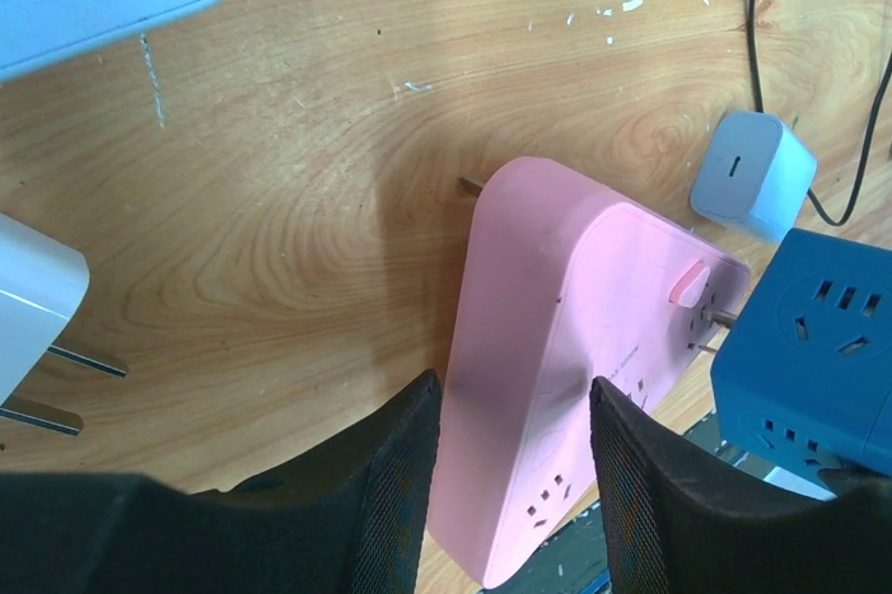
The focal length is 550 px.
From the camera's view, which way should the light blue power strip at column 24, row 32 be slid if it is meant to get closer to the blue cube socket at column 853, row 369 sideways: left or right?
right
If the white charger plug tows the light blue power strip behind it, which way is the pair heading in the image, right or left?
right
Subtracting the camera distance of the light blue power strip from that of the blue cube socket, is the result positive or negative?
positive
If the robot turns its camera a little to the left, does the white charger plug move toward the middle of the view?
no
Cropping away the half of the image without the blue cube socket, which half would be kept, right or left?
right
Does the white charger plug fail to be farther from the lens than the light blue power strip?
no
